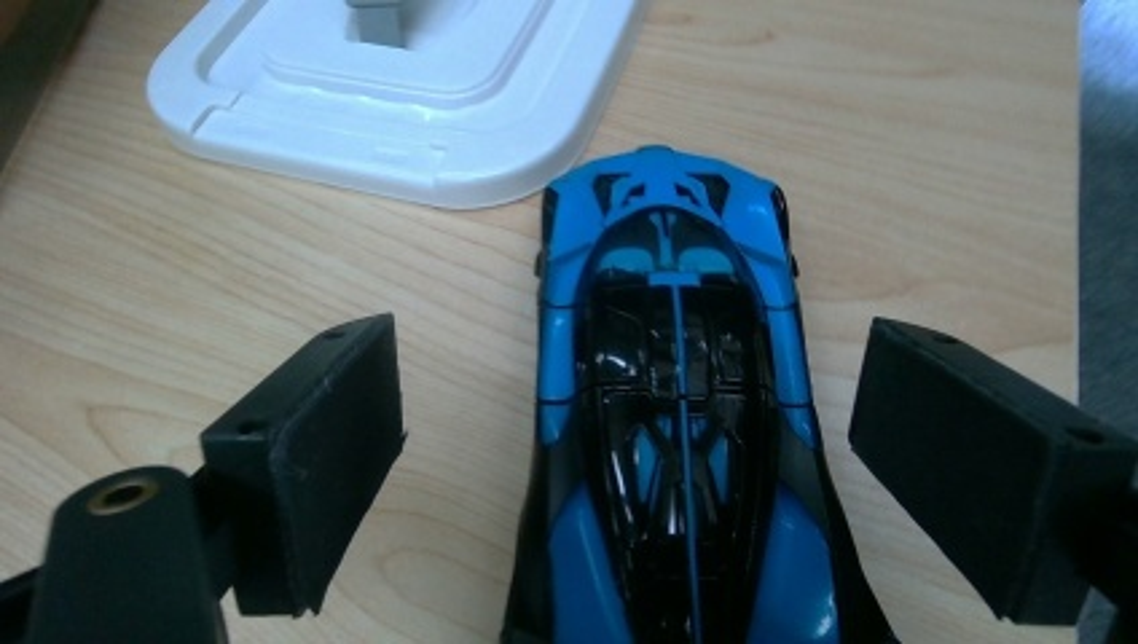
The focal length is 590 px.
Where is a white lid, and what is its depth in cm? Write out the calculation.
Position in the image: (444, 122)
Edges: (151, 104), (602, 104)
Size in the image = 602 - 151 = 451 px
True size ≈ 16.2 cm
Distance from the camera = focal length × true size / size in the image = 590 × 16.2 / 451 = 21.2 cm
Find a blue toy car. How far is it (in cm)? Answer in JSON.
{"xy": [685, 543], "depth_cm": 10.9}
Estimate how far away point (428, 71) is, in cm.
21.2
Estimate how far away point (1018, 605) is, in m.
0.063
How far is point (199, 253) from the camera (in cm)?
18.7
